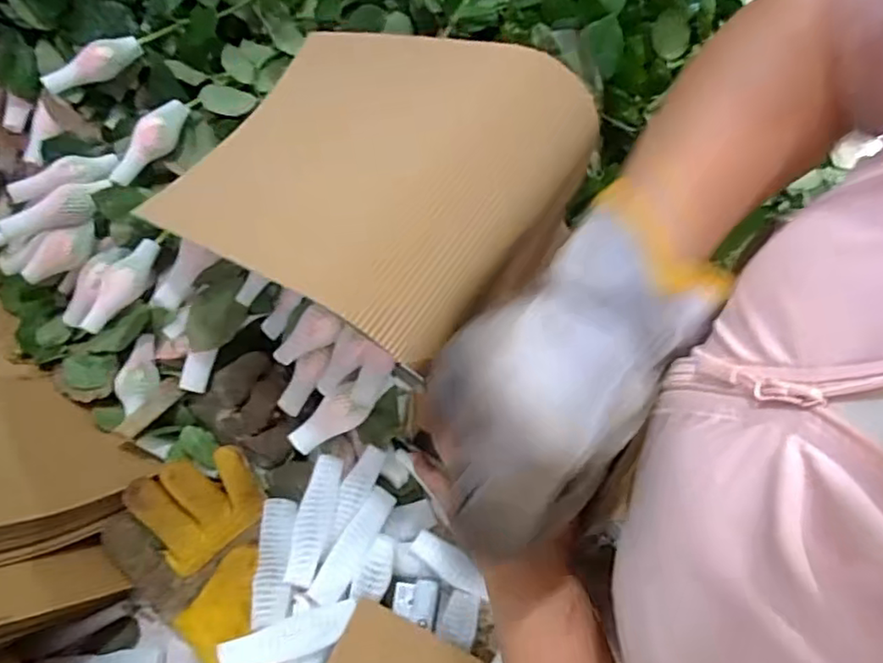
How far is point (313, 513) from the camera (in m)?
0.448
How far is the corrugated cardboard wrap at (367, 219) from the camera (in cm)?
43.0
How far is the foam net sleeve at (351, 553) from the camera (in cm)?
44.8
